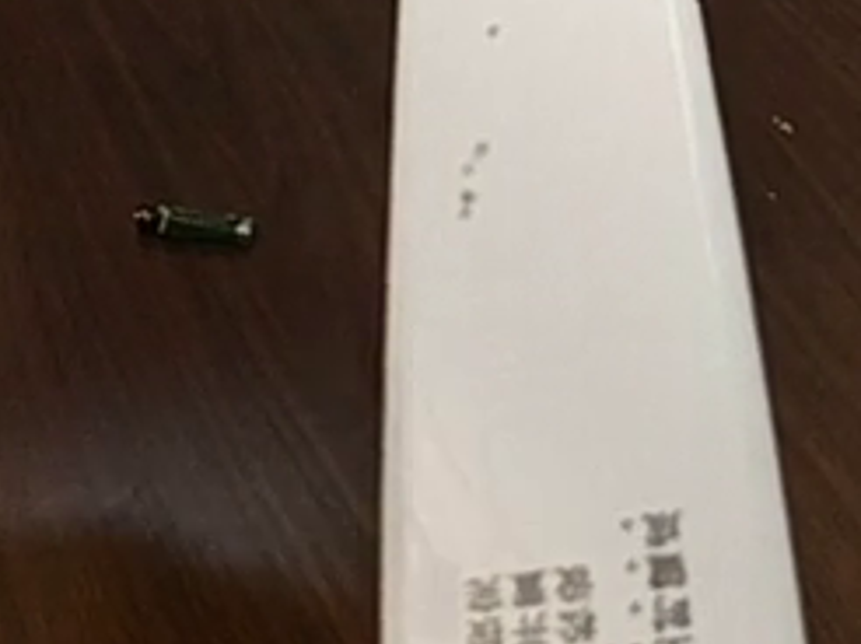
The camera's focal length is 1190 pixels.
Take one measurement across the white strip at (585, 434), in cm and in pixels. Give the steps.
Real span ≈ 2.9 cm
Edge pixels: (386, 441), (767, 428)
Span in pixels = √((767 − 386)² + (441 − 428)²) = 381 px
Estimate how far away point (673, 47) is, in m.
0.103
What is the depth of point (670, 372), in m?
0.087
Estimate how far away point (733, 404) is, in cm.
8.5
